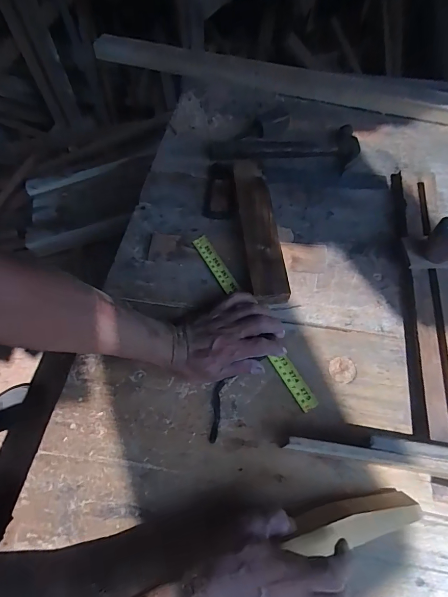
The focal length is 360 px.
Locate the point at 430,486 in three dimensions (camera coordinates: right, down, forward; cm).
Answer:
(23.2, 21.1, 39.8)

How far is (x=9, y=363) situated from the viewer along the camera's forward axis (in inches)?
48.45

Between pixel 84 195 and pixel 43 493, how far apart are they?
1.081m

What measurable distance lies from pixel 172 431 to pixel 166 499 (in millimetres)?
71

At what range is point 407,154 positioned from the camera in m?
0.650

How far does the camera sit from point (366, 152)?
65.1cm

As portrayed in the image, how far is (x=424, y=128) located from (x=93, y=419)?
768mm

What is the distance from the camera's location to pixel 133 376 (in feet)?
1.521

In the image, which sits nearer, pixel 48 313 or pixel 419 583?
pixel 48 313

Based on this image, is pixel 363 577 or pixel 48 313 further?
pixel 363 577

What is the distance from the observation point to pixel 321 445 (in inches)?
14.46

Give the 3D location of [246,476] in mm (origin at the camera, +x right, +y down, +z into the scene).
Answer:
(25, 202, 404)

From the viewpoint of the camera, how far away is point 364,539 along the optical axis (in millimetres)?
352

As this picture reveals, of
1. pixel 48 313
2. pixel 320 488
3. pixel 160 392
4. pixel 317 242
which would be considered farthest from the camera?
pixel 317 242

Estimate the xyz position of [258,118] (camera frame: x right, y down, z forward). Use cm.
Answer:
(6.5, -33.7, 66.5)

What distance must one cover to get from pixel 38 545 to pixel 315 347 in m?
0.386

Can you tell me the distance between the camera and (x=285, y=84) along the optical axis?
741 mm

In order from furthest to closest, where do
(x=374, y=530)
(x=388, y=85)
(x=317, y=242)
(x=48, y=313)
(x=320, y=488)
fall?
(x=388, y=85) → (x=317, y=242) → (x=320, y=488) → (x=374, y=530) → (x=48, y=313)

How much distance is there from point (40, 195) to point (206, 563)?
140.5cm

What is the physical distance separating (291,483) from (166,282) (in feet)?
1.011

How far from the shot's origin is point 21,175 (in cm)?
159.1

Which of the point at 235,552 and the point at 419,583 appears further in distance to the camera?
the point at 419,583

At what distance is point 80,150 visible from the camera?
152.8 centimetres
